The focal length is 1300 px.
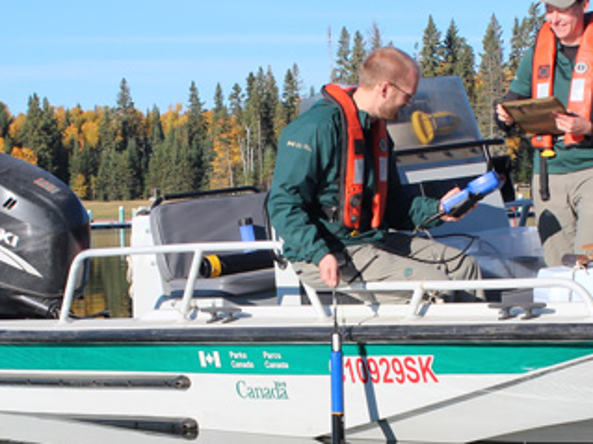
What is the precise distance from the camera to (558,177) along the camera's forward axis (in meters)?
7.39

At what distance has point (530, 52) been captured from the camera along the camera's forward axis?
739cm

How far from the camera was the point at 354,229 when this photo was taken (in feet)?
20.9

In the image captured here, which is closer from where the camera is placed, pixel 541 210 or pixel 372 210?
pixel 372 210

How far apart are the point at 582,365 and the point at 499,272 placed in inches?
51.3

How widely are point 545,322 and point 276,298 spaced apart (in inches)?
84.8

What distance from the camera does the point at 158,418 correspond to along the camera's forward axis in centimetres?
731

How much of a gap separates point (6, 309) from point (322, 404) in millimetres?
2511

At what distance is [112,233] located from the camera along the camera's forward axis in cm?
6403

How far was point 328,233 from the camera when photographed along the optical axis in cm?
640

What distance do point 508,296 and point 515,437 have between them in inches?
30.3

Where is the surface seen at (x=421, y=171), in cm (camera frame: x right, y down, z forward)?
(77, -31, 800)

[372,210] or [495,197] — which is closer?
[372,210]

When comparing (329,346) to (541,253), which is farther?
(541,253)

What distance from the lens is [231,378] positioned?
692 cm

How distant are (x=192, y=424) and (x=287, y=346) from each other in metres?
0.94

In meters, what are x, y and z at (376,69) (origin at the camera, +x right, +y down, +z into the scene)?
(0.38, -0.72, 6.14)

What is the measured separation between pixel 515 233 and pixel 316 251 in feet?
6.12

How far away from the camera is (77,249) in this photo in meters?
8.13

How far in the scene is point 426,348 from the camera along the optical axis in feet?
20.5

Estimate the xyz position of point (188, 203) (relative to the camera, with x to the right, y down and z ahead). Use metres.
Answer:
(-0.69, -0.12, 8.31)
